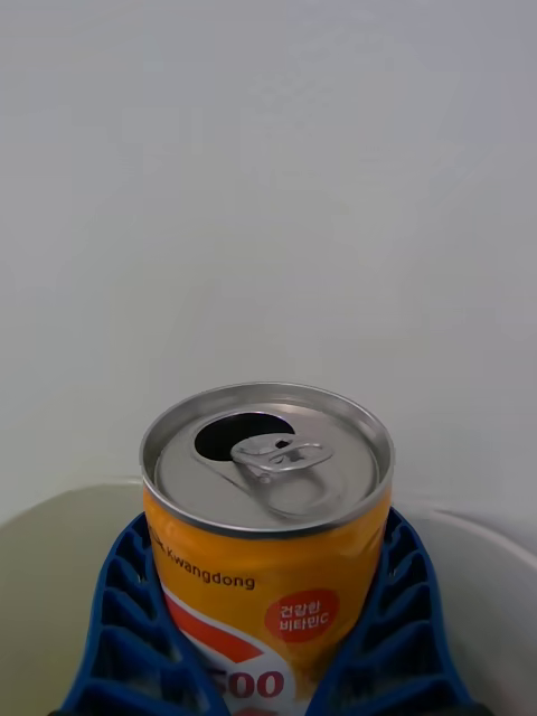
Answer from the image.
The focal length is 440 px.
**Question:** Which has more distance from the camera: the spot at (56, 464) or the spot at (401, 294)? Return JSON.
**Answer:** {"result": "spot at (56, 464)"}

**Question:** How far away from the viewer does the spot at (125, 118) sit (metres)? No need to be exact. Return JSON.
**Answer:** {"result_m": 0.21}

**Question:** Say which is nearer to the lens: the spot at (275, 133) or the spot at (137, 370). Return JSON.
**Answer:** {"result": "spot at (275, 133)"}

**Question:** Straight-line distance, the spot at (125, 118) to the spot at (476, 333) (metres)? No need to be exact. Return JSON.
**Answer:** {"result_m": 0.20}

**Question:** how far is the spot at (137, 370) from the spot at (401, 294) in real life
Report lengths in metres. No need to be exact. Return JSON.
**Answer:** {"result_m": 0.17}

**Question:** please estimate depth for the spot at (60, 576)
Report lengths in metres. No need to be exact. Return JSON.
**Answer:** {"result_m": 0.34}

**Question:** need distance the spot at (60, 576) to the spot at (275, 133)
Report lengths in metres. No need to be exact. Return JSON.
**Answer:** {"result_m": 0.35}

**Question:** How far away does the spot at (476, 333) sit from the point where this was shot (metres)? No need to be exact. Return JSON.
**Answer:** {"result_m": 0.20}

